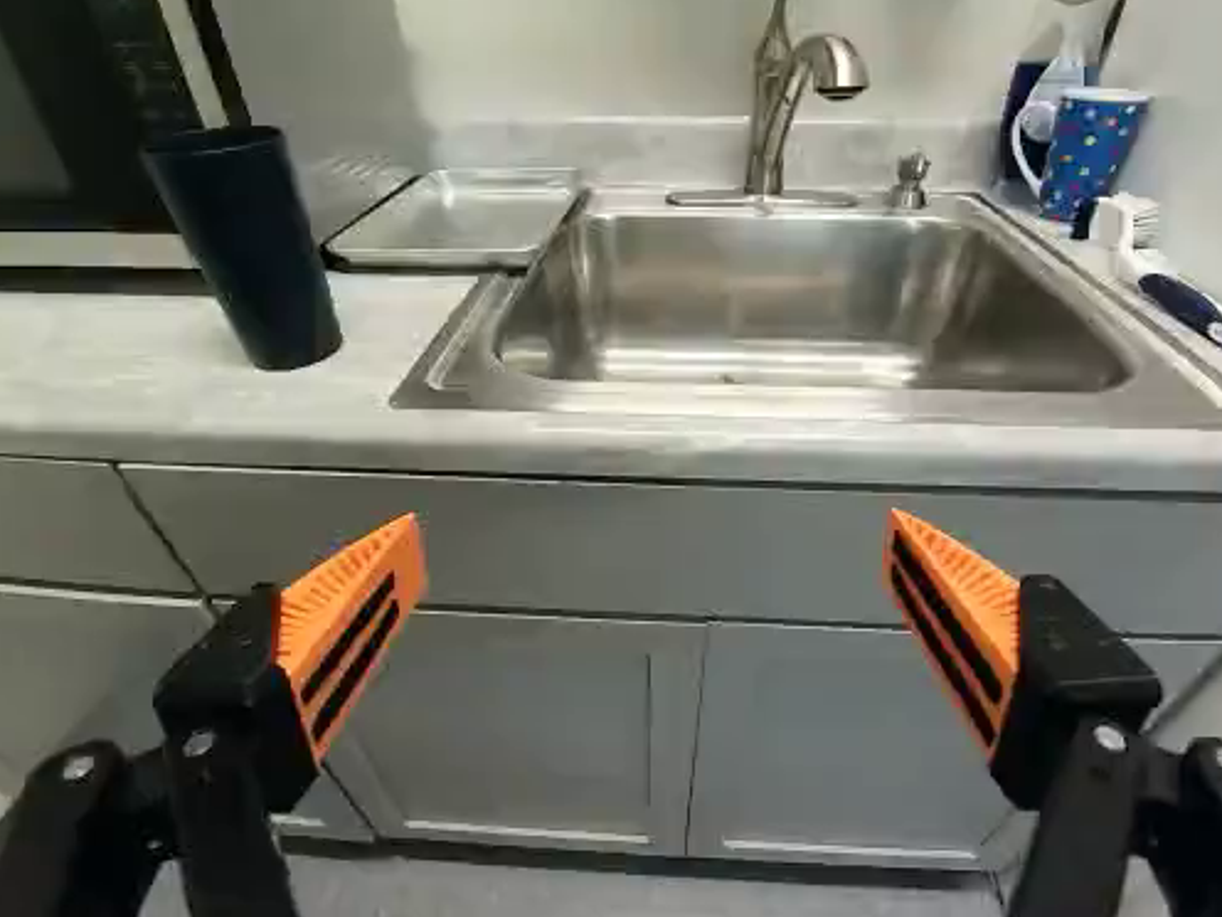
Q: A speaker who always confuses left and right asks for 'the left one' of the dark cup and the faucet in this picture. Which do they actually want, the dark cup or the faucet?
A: The faucet.
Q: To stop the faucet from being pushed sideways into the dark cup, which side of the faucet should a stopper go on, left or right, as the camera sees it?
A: Left.
